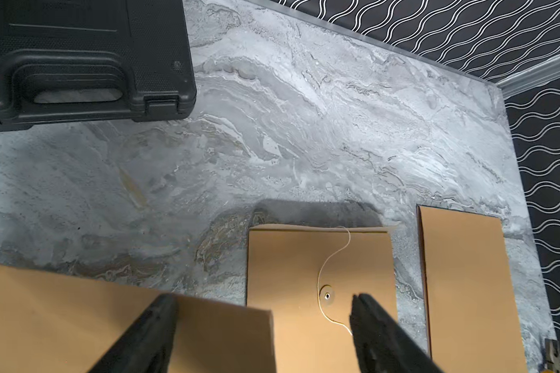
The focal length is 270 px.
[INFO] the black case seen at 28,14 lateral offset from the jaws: 22cm left
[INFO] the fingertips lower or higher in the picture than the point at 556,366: higher
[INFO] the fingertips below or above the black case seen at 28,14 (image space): below
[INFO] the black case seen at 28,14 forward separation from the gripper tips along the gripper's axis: 21cm
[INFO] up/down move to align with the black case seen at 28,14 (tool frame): 9cm up
